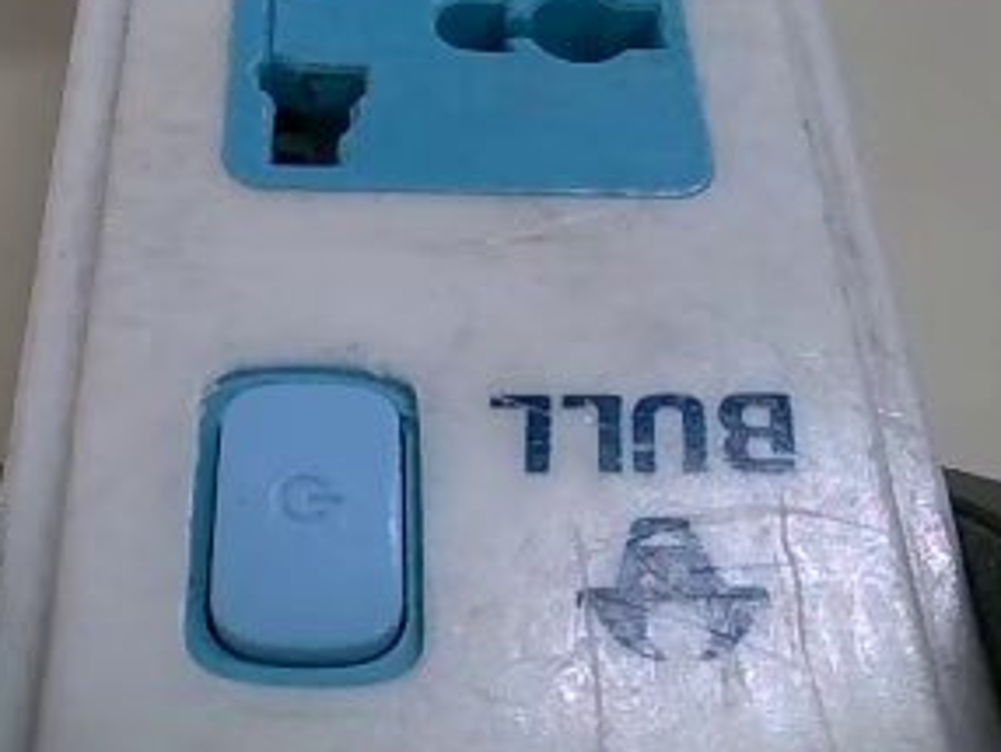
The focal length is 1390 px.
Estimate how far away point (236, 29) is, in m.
0.101
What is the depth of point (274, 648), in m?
0.075
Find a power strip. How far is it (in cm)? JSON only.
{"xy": [477, 610], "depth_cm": 7.7}
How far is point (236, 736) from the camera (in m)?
0.073
